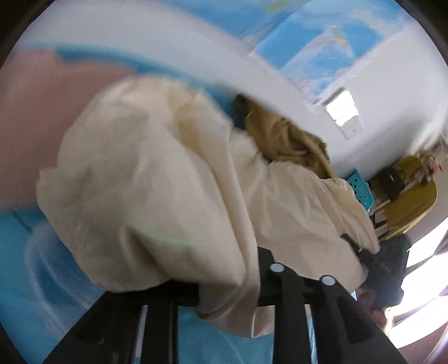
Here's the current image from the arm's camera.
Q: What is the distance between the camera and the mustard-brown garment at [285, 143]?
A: 34.3 centimetres.
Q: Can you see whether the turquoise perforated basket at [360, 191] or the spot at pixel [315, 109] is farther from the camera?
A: The turquoise perforated basket at [360, 191].
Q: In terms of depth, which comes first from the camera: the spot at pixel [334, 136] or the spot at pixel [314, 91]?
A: The spot at pixel [314, 91].
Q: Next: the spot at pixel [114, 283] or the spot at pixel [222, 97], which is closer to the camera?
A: The spot at pixel [114, 283].
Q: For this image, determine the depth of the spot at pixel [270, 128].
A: 32.8 centimetres.
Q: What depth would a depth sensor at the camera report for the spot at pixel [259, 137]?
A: 31.9 centimetres.
